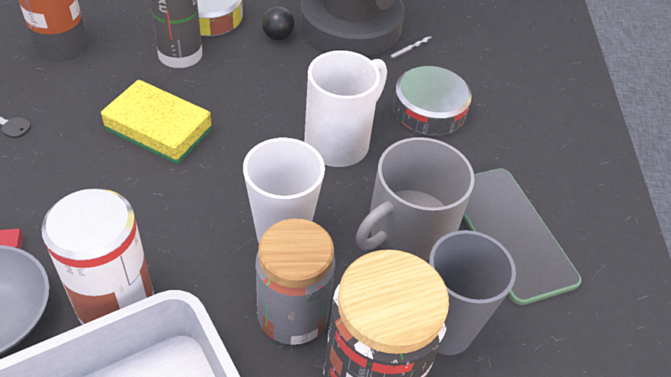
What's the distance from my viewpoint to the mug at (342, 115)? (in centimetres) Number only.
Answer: 66.3
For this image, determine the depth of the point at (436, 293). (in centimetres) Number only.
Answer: 45.5
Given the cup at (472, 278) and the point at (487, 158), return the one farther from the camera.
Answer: point at (487, 158)
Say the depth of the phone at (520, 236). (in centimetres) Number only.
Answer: 66.8
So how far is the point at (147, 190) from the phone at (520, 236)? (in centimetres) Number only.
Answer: 37.3
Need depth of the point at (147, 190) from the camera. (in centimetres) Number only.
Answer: 68.3
